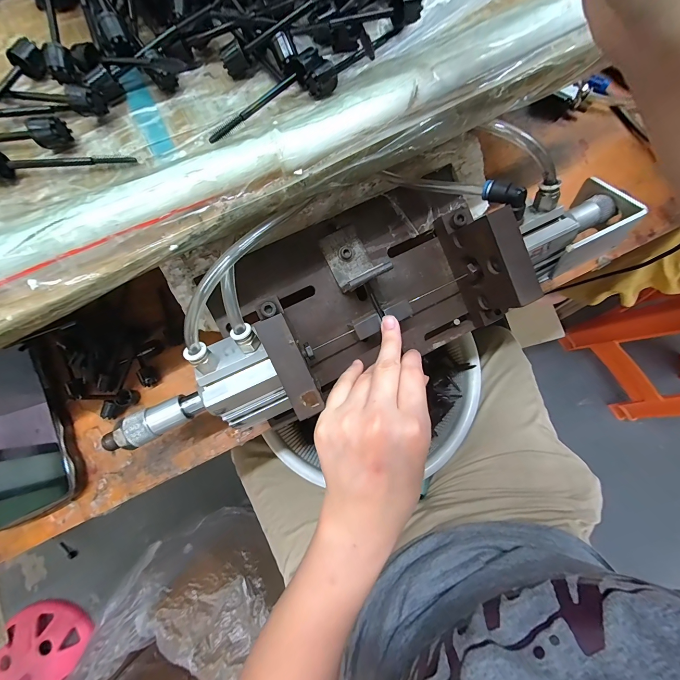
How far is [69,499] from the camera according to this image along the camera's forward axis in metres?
0.273

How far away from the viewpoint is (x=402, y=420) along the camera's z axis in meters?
0.172

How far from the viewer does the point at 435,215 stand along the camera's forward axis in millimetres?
275

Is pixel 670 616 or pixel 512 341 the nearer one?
pixel 670 616

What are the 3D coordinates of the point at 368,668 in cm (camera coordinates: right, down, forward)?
(2.8, 31.9, 29.5)

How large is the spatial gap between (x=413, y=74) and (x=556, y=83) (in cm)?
11.8

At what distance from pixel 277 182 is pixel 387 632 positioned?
0.403m

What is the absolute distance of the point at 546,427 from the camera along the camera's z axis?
432 mm

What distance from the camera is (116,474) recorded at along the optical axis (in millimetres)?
280

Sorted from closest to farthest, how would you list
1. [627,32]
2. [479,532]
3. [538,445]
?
[627,32], [479,532], [538,445]

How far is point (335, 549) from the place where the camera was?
0.621 feet

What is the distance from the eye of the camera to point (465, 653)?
0.193 meters

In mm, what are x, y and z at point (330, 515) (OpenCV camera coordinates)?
(-6, 112, 194)

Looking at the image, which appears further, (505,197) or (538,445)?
(538,445)

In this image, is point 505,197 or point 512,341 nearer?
point 505,197

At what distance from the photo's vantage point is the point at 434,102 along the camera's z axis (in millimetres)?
185

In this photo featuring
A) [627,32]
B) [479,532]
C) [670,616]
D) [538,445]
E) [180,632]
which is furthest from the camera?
[180,632]

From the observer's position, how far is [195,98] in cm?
19.7

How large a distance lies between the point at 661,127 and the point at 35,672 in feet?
5.061

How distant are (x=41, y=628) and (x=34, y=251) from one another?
126.8 centimetres

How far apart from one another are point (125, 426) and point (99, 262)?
0.116 m

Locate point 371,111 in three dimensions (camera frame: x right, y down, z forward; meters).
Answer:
(0.018, -0.133, 0.177)

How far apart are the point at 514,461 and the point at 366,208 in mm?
375
